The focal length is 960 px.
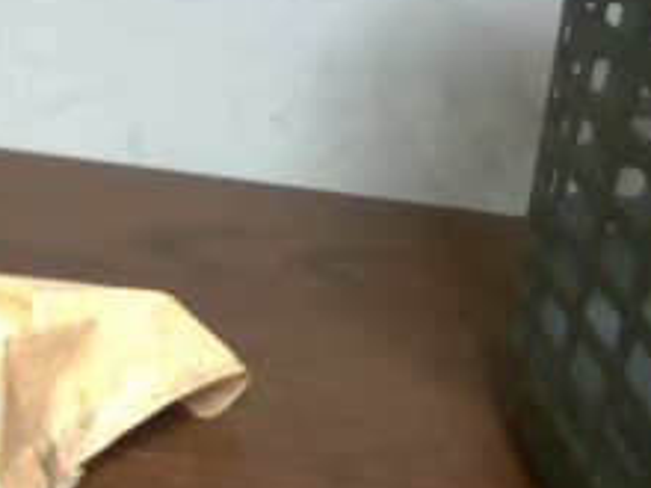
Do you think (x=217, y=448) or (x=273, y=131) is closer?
(x=217, y=448)

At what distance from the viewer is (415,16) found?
22.94 inches

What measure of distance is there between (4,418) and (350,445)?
0.154 metres

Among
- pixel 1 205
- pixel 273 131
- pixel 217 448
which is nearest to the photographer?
pixel 217 448

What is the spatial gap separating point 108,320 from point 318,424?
10.1cm

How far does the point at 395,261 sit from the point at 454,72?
0.415 feet

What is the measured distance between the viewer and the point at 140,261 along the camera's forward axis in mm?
505

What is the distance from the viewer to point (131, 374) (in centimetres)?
36.3

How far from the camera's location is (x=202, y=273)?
1.661 ft

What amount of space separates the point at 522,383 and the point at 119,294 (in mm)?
171

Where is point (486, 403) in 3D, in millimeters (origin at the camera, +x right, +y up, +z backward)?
(74, -74, -443)

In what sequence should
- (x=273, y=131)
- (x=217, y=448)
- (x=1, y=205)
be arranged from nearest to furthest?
(x=217, y=448)
(x=1, y=205)
(x=273, y=131)

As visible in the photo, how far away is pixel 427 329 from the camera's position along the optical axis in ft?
1.626

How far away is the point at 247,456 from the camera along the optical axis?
0.379 m

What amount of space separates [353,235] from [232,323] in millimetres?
135

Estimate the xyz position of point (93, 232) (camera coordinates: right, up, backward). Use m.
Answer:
(-0.128, 0.006, -0.526)

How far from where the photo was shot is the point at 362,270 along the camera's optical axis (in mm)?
541

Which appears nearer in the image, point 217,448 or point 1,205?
point 217,448

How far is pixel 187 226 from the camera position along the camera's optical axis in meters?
0.553

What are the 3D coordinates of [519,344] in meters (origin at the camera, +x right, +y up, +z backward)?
(0.081, -0.043, -0.408)

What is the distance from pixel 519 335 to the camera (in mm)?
408

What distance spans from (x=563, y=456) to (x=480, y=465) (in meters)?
0.048
